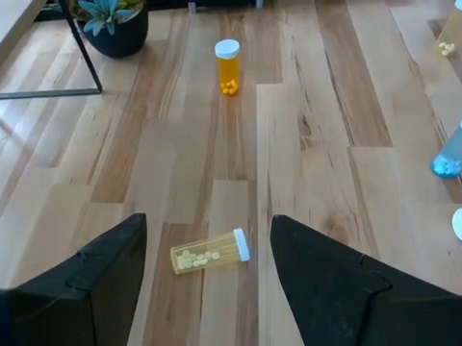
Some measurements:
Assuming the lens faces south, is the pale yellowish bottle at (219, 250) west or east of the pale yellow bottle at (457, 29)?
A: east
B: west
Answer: A: east
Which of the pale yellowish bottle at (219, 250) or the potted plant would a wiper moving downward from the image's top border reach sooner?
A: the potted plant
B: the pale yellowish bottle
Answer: A: the potted plant
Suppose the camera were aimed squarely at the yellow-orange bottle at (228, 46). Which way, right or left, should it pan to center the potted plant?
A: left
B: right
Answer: A: left
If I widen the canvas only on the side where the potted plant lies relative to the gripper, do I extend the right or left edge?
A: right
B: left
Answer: B: left
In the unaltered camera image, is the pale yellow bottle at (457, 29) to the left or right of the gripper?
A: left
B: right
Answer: B: right
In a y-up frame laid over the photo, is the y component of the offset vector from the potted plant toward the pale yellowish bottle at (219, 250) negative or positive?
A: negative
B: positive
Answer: A: negative
